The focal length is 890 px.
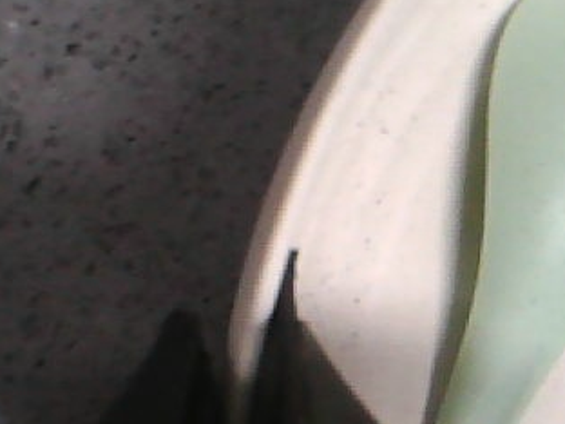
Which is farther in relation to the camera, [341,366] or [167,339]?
[341,366]

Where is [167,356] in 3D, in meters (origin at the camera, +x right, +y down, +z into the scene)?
(-0.014, 0.017, 0.105)

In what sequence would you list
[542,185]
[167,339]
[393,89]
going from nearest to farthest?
1. [167,339]
2. [393,89]
3. [542,185]

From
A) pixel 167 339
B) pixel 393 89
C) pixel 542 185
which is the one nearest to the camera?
pixel 167 339

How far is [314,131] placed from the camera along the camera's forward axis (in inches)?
4.55

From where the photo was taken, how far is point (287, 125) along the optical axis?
0.624ft

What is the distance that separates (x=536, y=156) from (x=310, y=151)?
0.230 ft

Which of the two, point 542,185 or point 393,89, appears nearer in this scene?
point 393,89

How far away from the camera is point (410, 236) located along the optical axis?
16.0 cm

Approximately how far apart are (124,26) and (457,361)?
0.298ft

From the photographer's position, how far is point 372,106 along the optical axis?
0.15m

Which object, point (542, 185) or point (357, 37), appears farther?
point (542, 185)

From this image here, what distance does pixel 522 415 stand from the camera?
0.588 ft

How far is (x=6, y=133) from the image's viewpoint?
0.16 meters

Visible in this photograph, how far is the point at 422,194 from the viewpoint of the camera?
0.16m

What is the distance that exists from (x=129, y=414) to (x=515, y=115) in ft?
0.34

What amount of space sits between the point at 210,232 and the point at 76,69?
4.2cm

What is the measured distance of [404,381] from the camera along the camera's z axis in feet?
0.54

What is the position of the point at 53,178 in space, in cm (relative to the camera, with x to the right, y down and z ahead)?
(-4.3, -0.6, 16.6)

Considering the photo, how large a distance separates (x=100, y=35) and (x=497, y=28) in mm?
74

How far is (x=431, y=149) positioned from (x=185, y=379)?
0.253 ft

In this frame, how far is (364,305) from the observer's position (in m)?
0.16

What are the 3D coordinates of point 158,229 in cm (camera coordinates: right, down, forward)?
(-2.5, 0.3, 17.6)
